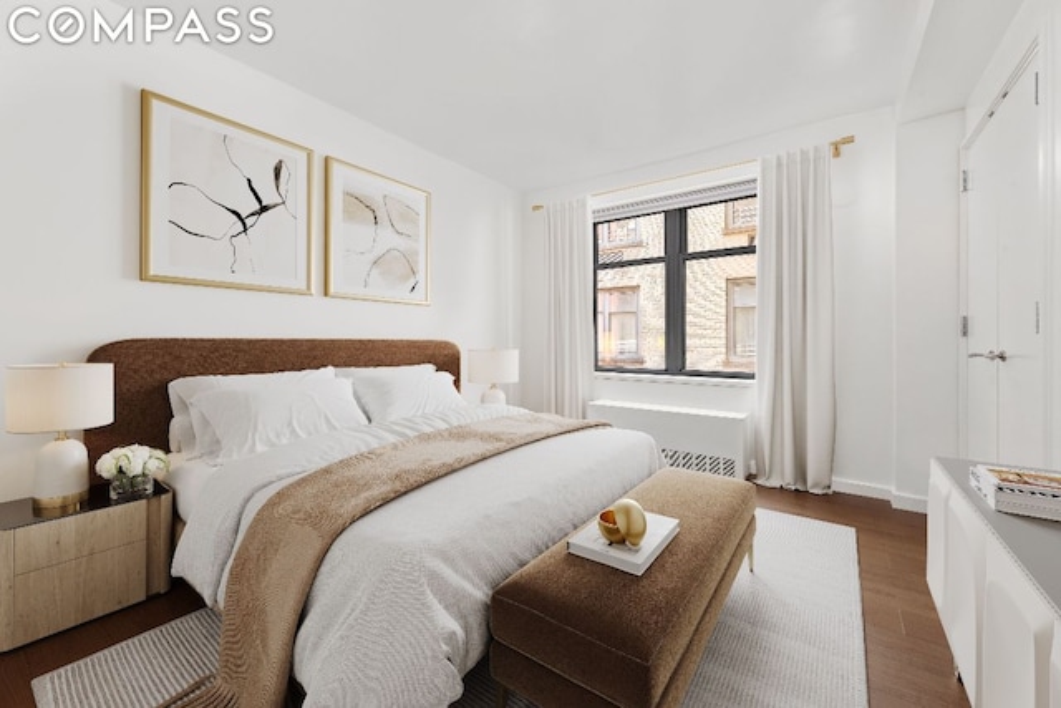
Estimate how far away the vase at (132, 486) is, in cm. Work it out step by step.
Endpoints: (108, 487), (154, 487)
True size ≈ 19.2 cm
Size in the image = 154 - 108 = 46 px
Focal length ≈ 470 px
Depth = focal length × true size / size in the image = 470 × 19.2 / 46 = 196.2 cm
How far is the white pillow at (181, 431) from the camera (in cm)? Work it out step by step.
Endpoints: (181, 414), (181, 452)
True size ≈ 18.3 cm
Size in the image = 452 - 414 = 38 px
Depth = focal length × true size / size in the image = 470 × 18.3 / 38 = 226.3 cm
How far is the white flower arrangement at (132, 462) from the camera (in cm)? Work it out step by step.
Endpoints: (95, 463), (170, 461)
True size ≈ 31.1 cm
Size in the image = √((170 - 95)² + (463 - 461)²) = 75 px
Depth = focal length × true size / size in the image = 470 × 31.1 / 75 = 194.9 cm
